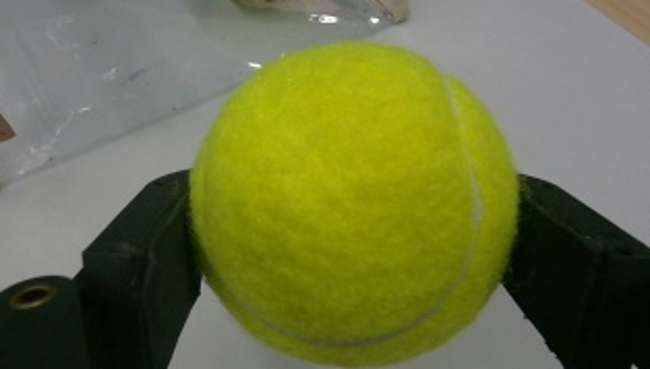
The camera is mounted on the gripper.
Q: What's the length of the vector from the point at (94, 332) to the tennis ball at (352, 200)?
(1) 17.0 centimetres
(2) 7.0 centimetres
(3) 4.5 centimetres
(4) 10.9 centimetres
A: 3
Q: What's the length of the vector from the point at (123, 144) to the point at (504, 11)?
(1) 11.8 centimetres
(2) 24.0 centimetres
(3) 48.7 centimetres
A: 2
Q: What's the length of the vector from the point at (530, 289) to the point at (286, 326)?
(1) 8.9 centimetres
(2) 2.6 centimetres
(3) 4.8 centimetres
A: 3
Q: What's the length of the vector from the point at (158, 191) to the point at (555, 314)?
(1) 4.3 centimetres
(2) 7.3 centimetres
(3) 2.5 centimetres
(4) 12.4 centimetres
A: 2
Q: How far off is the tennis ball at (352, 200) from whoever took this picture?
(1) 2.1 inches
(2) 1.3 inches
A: 1
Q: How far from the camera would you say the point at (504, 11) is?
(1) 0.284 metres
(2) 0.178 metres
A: 1
